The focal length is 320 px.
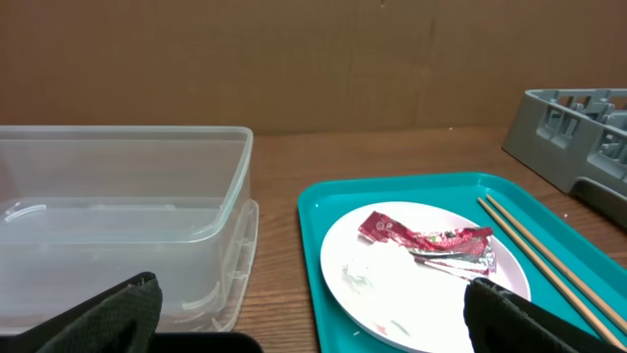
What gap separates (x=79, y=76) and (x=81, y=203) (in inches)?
10.18

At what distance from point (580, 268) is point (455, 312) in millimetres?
162

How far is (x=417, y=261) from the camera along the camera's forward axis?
0.311 meters

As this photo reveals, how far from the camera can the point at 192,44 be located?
51.9 cm

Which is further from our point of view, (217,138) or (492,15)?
(492,15)

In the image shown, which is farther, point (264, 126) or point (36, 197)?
point (264, 126)

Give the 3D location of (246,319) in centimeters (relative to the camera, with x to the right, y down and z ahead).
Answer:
(-5.8, 12.0, 26.9)

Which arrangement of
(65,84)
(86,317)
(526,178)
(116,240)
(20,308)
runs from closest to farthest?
(86,317) < (116,240) < (20,308) < (526,178) < (65,84)

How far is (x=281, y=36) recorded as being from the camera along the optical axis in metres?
0.529

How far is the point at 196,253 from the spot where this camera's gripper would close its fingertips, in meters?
0.144

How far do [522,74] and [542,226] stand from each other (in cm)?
38.8

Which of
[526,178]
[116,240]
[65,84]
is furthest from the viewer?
[65,84]

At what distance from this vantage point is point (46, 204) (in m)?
0.387

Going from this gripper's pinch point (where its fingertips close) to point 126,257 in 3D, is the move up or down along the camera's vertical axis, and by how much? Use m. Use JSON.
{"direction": "down", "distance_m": 0.021}

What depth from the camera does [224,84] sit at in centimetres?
55.9

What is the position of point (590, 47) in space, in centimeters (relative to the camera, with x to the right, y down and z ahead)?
(53.9, -25.4, 61.6)

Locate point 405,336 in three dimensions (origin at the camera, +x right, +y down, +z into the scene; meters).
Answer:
(0.072, 0.126, 0.251)

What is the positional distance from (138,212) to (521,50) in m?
0.705

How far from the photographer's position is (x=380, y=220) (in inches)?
13.18

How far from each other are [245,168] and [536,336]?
9.86 inches

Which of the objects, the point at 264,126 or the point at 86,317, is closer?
the point at 86,317

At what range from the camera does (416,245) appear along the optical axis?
0.316m

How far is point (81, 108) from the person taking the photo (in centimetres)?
54.8

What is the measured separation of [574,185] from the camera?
434 mm

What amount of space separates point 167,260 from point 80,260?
59mm

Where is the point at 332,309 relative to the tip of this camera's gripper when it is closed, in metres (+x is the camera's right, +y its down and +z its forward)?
(0.017, 0.080, 0.179)

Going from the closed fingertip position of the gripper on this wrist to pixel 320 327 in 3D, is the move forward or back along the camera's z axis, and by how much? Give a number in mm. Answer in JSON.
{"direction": "forward", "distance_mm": 151}
